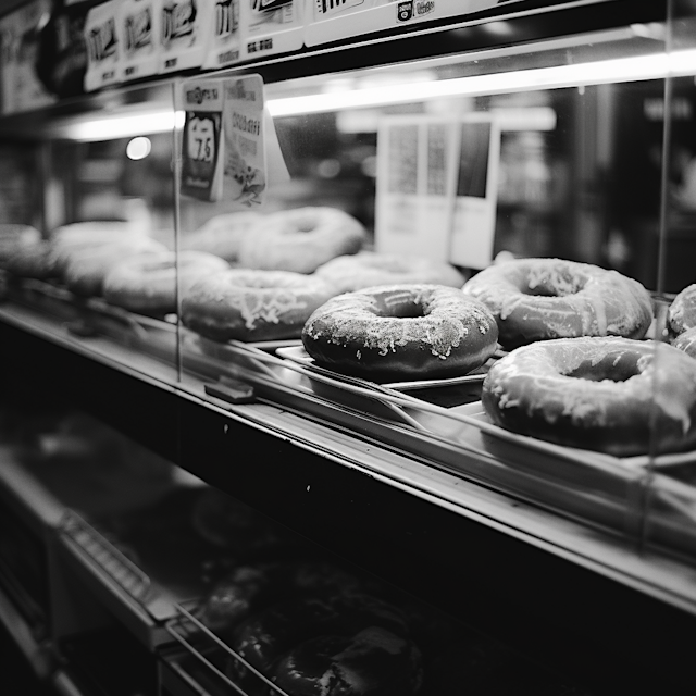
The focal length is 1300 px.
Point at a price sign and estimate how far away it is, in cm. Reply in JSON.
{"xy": [202, 139], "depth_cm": 74.7}
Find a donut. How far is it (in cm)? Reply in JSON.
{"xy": [400, 333], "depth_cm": 64.8}
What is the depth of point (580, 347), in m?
0.61
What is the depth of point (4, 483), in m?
1.04
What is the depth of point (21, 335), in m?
0.98
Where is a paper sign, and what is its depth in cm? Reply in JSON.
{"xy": [438, 187], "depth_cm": 89.7}
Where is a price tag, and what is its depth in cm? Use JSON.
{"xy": [245, 140], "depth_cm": 72.2}
